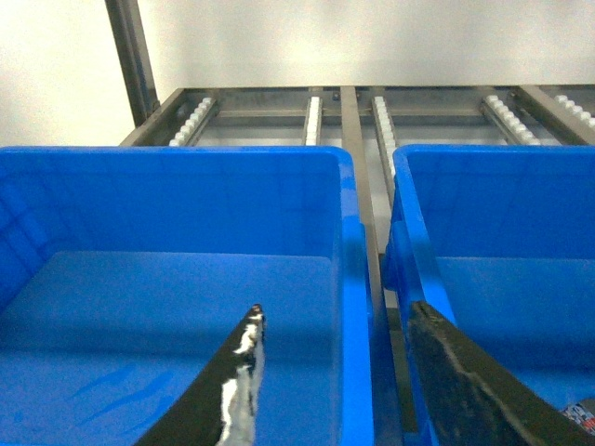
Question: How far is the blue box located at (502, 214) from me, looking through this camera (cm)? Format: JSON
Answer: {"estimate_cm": 43.9}

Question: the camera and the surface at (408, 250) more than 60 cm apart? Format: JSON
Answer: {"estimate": false}

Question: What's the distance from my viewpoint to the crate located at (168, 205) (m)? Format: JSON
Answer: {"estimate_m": 0.455}

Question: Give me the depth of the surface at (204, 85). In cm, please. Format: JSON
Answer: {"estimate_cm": 97.9}

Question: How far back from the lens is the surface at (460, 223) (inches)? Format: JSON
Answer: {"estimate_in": 17.7}

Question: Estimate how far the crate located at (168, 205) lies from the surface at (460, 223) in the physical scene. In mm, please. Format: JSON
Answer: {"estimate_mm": 350}

